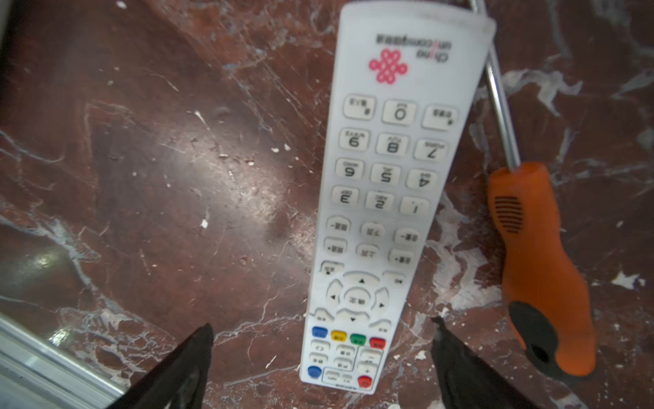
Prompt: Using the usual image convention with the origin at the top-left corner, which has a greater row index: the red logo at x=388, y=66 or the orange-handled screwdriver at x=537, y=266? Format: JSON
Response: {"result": "the orange-handled screwdriver"}

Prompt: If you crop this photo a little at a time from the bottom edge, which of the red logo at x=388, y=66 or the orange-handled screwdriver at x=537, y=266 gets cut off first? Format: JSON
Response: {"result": "the orange-handled screwdriver"}

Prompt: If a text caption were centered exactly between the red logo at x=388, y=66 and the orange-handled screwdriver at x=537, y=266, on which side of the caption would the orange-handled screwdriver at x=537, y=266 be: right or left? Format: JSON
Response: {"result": "right"}

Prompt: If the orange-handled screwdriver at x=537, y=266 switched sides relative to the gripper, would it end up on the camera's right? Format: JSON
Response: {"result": "no"}

